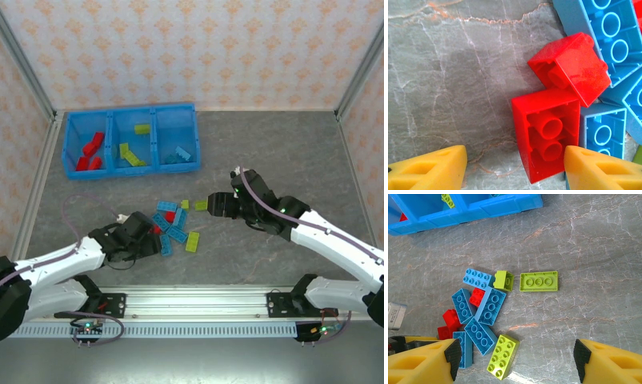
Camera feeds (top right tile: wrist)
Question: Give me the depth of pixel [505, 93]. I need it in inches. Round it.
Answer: Maybe 4 inches.

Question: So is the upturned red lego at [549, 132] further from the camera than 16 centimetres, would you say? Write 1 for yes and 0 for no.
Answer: 0

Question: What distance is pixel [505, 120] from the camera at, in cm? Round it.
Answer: Its depth is about 10 centimetres.

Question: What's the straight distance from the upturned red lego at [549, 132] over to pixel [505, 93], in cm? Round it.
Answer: Somewhere around 4 centimetres.

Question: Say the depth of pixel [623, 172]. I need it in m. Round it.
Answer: Pixel [623, 172] sits about 0.07 metres away.

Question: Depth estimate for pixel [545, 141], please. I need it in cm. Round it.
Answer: The camera is 8 centimetres from pixel [545, 141].

